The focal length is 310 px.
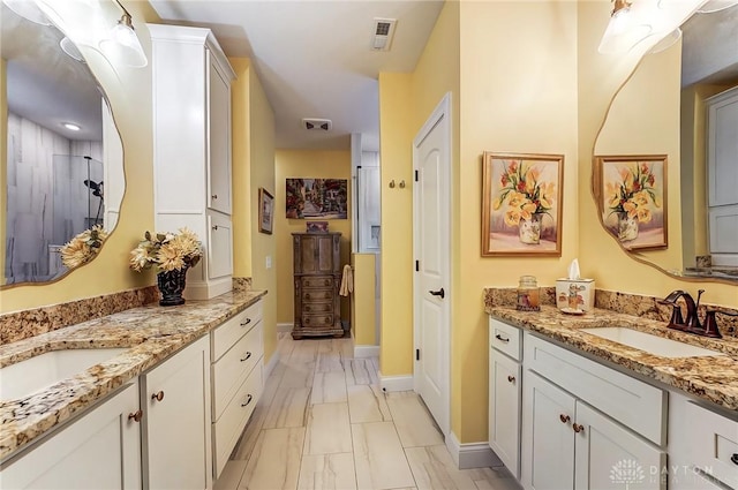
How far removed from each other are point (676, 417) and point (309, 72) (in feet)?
9.82

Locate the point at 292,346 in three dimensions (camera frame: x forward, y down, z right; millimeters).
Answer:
(3961, 1309, -989)

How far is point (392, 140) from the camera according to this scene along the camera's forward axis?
9.00 ft

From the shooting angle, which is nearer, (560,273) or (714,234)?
(714,234)

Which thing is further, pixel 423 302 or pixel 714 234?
pixel 423 302

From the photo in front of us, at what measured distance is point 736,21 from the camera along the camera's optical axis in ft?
3.62

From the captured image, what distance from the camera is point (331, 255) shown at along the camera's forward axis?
432 cm

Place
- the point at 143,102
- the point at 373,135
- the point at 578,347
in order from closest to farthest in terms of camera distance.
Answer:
the point at 578,347, the point at 143,102, the point at 373,135

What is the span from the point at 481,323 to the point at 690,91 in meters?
1.33

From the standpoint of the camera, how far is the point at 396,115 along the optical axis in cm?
276

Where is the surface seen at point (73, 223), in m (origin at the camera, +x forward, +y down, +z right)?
(1.30, -0.09, -1.25)

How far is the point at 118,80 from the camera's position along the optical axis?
1644 mm

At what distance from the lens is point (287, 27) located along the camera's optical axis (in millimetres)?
2113

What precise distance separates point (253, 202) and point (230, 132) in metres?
0.57

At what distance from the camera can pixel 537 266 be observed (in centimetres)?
173

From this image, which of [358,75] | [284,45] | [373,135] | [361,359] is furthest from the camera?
[373,135]

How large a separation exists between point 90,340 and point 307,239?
3.26 meters

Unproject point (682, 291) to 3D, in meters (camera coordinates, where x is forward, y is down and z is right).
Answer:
(1.17, 0.18, 1.19)

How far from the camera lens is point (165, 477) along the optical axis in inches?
41.1

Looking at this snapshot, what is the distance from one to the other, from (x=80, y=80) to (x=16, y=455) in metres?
1.55

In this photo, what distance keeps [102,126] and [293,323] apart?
11.8 ft

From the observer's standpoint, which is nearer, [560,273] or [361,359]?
[560,273]

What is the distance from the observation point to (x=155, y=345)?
3.35 ft
